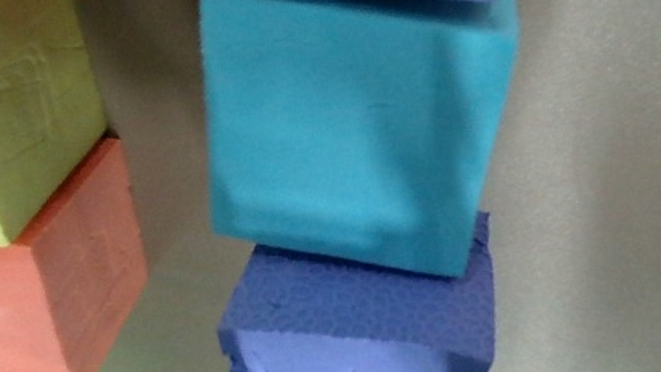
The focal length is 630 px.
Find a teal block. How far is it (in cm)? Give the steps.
Location: (354, 99)
Endpoints: (209, 132), (497, 125)
Size in pixels = √((497 - 209)² + (132 - 125)²) = 288 px
Actual size ≈ 6.1 cm
Distance from the camera = focal length × actual size / size in pixels = 630 × 6.1 / 288 = 13.3 cm
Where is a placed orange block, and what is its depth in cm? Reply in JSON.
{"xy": [18, 321], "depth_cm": 17.2}
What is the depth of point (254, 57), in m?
0.123
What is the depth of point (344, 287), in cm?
14.5
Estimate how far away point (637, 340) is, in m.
0.225
